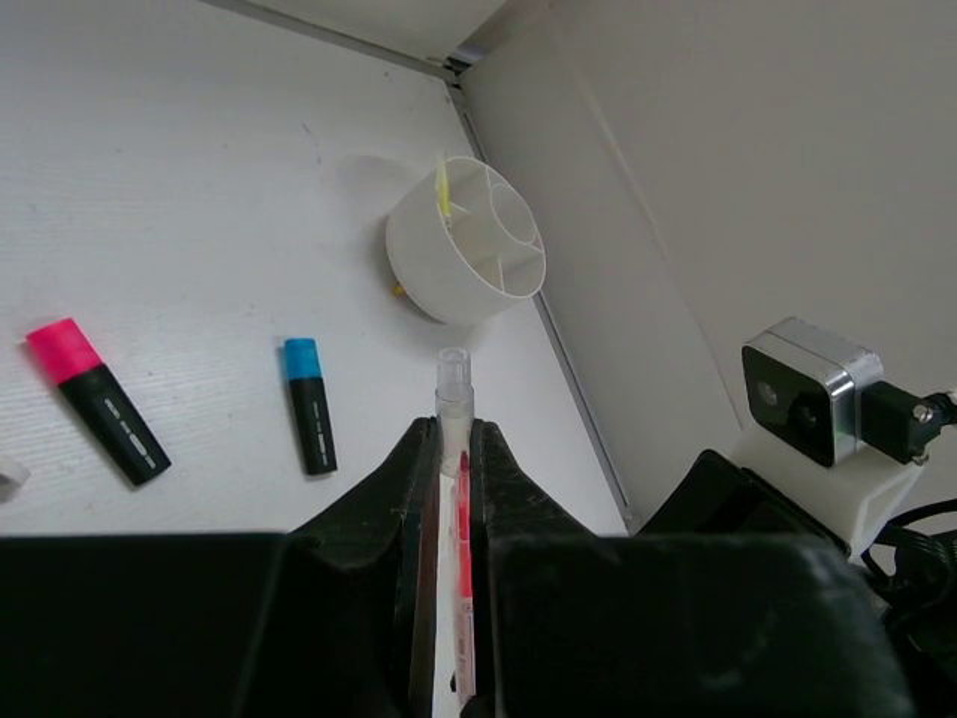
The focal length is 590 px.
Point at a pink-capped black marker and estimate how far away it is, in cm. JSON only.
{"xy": [71, 362], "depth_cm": 33.1}
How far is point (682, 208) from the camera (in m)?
0.703
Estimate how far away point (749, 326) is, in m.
0.675
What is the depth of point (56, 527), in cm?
31.3
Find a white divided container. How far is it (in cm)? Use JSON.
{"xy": [467, 265], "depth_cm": 50.3}
